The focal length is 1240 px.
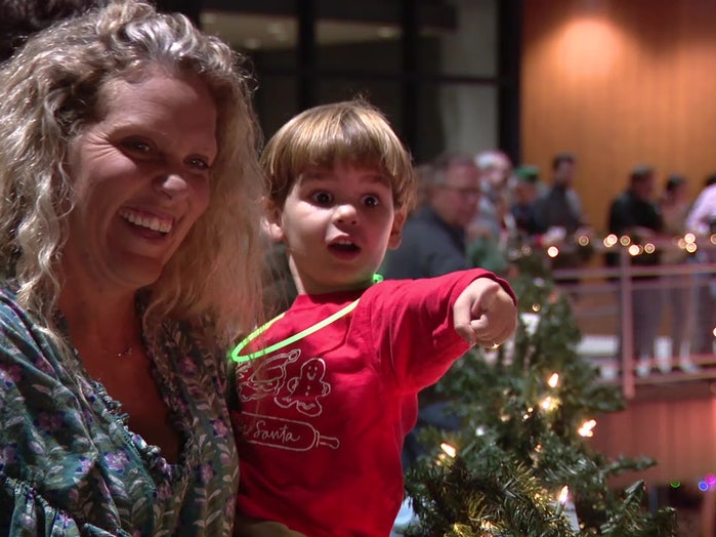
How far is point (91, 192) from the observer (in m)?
1.76

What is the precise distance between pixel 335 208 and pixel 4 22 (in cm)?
65

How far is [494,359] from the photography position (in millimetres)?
3896

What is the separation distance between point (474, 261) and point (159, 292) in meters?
4.17

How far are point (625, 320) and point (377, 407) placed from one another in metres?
6.72

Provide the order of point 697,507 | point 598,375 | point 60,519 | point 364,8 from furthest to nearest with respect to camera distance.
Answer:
1. point 364,8
2. point 697,507
3. point 598,375
4. point 60,519

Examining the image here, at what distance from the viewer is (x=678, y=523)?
2288 millimetres

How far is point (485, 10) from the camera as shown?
13922mm

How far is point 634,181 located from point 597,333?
2605mm

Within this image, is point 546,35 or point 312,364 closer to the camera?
point 312,364

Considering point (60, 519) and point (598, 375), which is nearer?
point (60, 519)

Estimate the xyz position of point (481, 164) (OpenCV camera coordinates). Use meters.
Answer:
(0.91, -0.76, 9.08)

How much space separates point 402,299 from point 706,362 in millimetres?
7553

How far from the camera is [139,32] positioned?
1.83 metres

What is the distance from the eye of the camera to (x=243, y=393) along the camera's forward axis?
2.16m

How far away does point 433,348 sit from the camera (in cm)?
204

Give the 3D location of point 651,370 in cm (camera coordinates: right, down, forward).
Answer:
(214, 74, 903)

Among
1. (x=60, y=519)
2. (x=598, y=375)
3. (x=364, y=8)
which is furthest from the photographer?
(x=364, y=8)

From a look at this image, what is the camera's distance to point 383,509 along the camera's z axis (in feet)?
7.13

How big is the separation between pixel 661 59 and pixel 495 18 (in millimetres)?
2459

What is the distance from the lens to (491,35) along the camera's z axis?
14.0 m

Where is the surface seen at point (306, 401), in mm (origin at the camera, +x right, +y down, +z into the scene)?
(-88, 229, 2142)

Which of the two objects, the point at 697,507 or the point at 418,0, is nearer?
the point at 697,507
